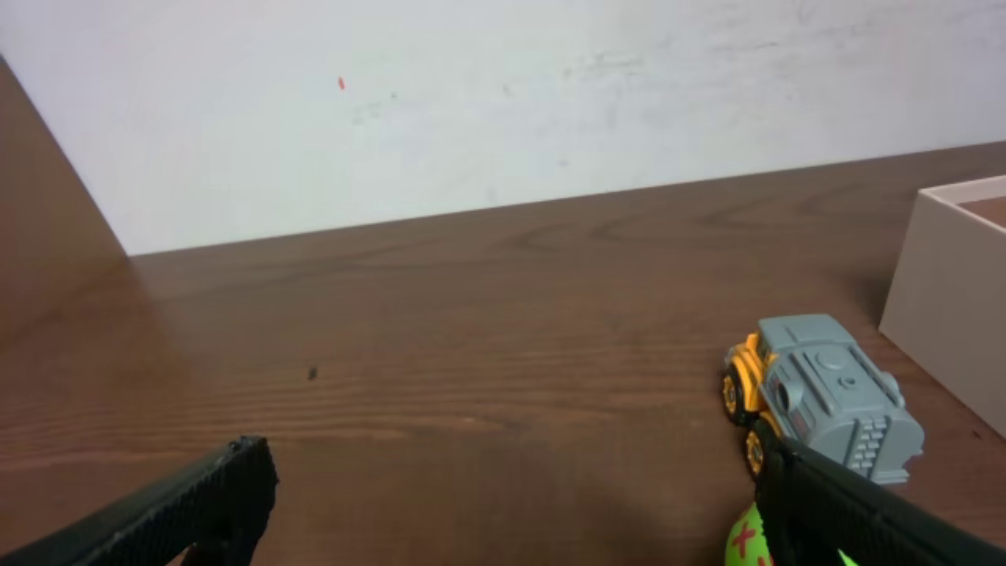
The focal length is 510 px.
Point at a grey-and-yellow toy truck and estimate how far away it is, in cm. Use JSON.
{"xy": [808, 392], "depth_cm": 22.7}
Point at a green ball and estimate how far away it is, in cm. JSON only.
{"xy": [745, 541], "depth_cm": 20.4}
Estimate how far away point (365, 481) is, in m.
0.30
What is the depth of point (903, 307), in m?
0.32
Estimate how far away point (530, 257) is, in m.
0.50
